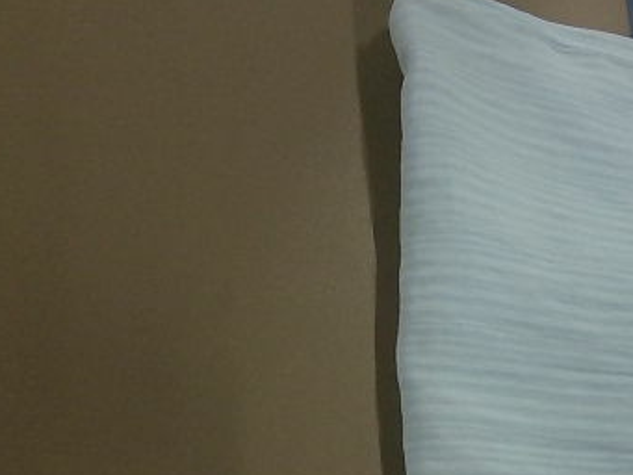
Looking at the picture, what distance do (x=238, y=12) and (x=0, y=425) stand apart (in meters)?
0.162

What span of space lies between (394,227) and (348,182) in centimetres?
2.2

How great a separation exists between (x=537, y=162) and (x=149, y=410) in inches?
6.65

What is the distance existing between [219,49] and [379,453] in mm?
150

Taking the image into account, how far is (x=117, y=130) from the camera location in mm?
292

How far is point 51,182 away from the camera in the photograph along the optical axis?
281mm

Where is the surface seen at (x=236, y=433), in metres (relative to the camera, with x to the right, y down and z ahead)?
(-0.024, 0.059, 0.263)

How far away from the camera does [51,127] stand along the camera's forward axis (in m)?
0.288

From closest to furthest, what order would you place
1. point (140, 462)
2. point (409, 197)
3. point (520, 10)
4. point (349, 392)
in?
point (140, 462)
point (349, 392)
point (409, 197)
point (520, 10)

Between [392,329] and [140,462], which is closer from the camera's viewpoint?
[140,462]

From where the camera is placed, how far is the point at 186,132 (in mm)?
298

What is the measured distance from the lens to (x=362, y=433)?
271mm

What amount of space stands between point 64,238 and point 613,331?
18.9 centimetres

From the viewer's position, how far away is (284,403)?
10.60 inches

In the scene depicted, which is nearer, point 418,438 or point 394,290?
point 418,438

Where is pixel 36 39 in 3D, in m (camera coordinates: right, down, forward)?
(-0.089, -0.063, 0.299)

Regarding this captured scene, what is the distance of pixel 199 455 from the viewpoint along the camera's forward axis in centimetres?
25.8

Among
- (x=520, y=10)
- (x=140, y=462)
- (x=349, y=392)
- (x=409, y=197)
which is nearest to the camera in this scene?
(x=140, y=462)

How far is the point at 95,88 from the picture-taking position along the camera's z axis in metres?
0.296

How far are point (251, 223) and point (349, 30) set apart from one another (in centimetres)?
8.9

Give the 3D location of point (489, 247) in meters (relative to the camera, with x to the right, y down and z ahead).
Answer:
(0.061, 0.003, 0.302)

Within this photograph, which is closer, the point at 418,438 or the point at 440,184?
the point at 418,438

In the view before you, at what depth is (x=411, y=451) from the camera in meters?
0.267
